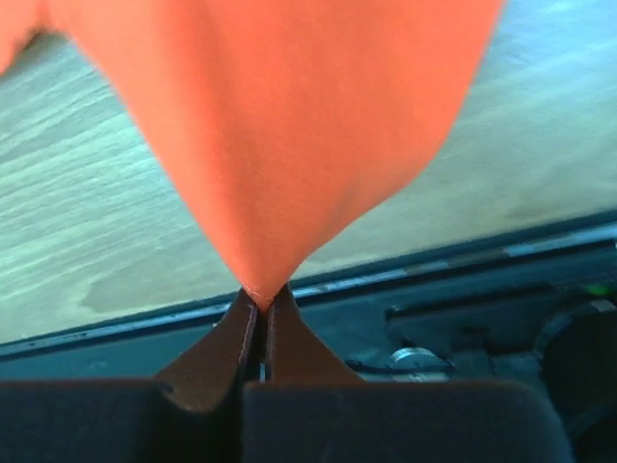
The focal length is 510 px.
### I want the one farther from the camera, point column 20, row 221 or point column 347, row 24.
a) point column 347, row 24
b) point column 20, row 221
b

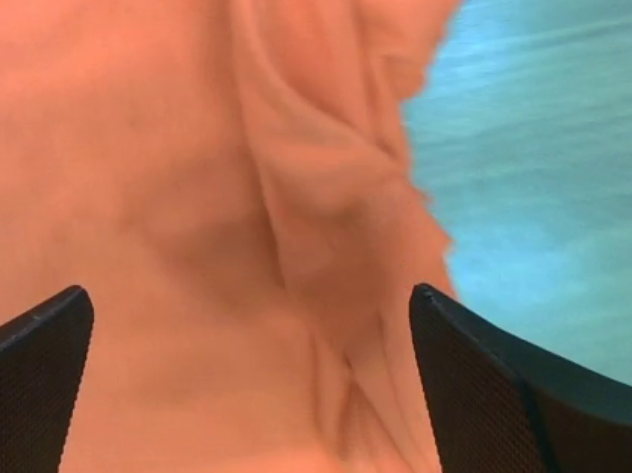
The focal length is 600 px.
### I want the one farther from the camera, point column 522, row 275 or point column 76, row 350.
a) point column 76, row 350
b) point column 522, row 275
b

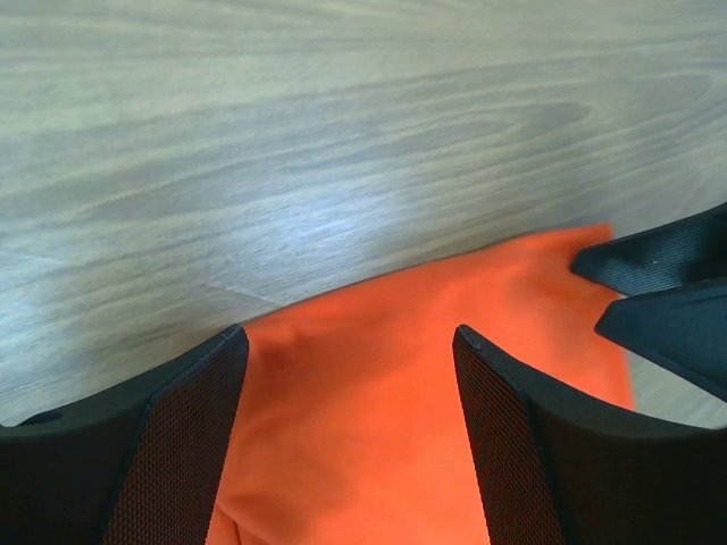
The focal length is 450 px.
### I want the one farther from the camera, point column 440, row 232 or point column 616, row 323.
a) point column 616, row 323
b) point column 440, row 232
b

